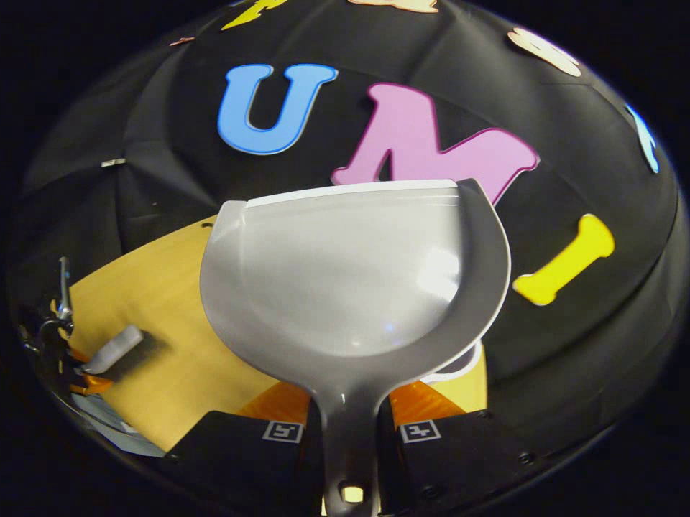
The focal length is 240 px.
Where along the depth axis is pixel [423, 291], counting from the camera? Use a full sentence.
The distance between the lens and pixel [423, 291] is 5.4 inches.

Tell me which of pixel [263, 228] and pixel [369, 304] is more distant from the lens. Use a full sentence.
Of pixel [263, 228] and pixel [369, 304], the one farther from the camera is pixel [263, 228].

Depth check: is pixel [361, 207] in front of pixel [481, 312] from the camera's point of view?
no

Let me know the depth of pixel [485, 283]. Use a full sentence.
The range from the camera to pixel [485, 283] is 4.5 inches.

what depth is pixel [258, 268] at
Use a full sentence.
Relative to the camera, pixel [258, 268] sits at a depth of 6.3 inches.

